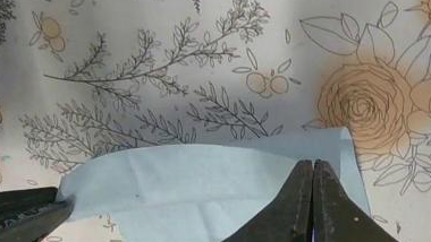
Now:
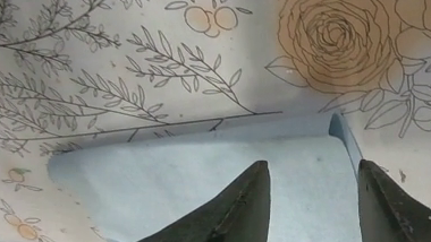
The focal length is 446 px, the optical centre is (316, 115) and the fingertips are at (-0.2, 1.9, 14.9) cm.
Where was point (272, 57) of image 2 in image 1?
[310, 119]
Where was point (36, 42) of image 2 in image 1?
[115, 82]
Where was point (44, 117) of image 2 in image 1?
[100, 144]
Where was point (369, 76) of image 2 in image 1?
[383, 142]
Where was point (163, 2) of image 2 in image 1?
[232, 66]
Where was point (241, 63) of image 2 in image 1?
[283, 121]
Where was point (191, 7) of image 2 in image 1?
[253, 72]
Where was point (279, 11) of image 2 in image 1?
[322, 85]
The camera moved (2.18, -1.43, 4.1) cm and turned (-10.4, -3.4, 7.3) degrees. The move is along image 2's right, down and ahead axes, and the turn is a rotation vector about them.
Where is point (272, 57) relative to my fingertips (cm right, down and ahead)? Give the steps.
Same point in image 1: (310, 119)
Lens distortion: small
Without the rotation = (310, 119) rotated by (10.4, 3.4, -7.3) degrees = (332, 36)
Parallax in x = 332 − 272 = 60 px
Pixels from centre = 332 − 316 = 16 px
Depth = (focal length × move right − pixels from centre × move ahead) ÷ parallax = (446 × 2.18 − 16 × 4.1) ÷ 60 = (972.28 − 65.6) ÷ 60 = 906.68 ÷ 60 = 15.1 cm
Right of the camera = (x − centre x) × depth ÷ focal length = (272 − 316) × 15.1 ÷ 446 = -1.5 cm
Down from the camera = (y − centre y) × depth ÷ focal length = (57 − 115) × 15.1 ÷ 446 = -2.0 cm
From the fingertips = (right, down, depth) − fingertips = (-1.5, -2.0, 15.1) − (-0.2, 1.9, 14.9) = (-1.3, -3.9, 0.2) cm
Between the fingers? no
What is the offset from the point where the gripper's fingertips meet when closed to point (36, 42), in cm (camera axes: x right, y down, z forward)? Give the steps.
Same point in image 1: (115, 82)
Lens distortion: small
Without the rotation = (115, 82) rotated by (10.4, 3.4, -7.3) degrees = (134, 25)
Parallax in x = 134 − 36 = 98 px
Pixels from centre = 134 − 316 = -182 px
Depth = (focal length × move right − pixels from centre × move ahead) ÷ parallax = (446 × 2.18 − (-182) × 4.1) ÷ 98 = (972.28 − (-746.2)) ÷ 98 = 1718.48 ÷ 98 = 17.5 cm
Right of the camera ≈ -11.1 cm
Down from the camera ≈ -2.9 cm
From the fingertips = (right, down, depth) − fingertips = (-11.1, -2.9, 17.5) − (-0.2, 1.9, 14.9) = (-10.9, -4.8, 2.6) cm
Between the fingers? no
